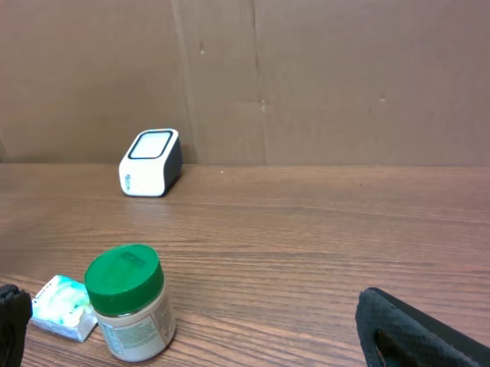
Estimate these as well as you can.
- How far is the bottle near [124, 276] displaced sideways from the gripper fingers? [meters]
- 0.063 meters left.
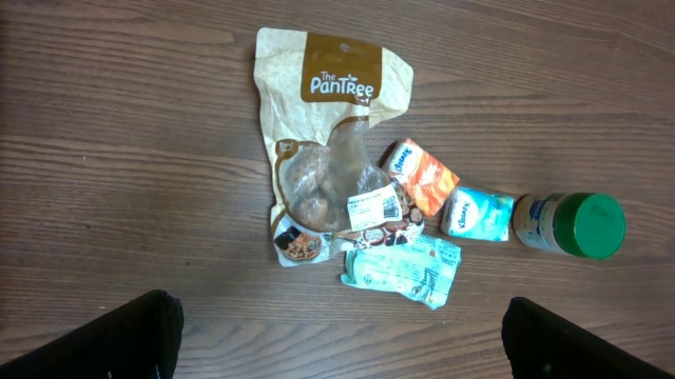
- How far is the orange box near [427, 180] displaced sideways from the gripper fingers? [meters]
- 0.092 meters right.
